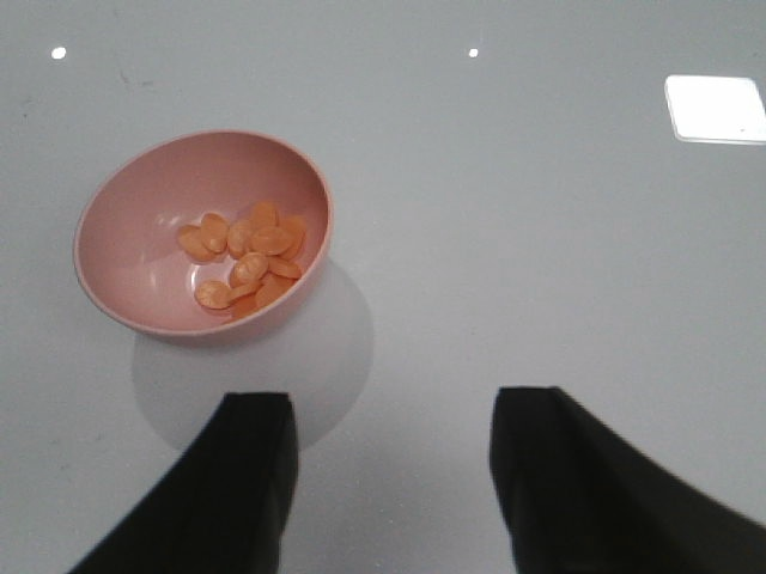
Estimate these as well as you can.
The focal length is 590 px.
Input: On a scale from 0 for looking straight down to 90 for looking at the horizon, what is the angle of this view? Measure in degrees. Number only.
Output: 31
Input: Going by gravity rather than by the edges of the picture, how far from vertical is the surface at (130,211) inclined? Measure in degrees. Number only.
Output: 29
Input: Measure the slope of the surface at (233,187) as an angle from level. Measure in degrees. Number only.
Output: 61
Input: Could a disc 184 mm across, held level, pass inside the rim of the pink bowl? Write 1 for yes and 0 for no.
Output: 0
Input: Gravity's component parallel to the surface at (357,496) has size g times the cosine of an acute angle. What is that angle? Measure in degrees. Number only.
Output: 90
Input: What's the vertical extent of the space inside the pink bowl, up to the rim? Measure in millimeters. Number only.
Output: 51
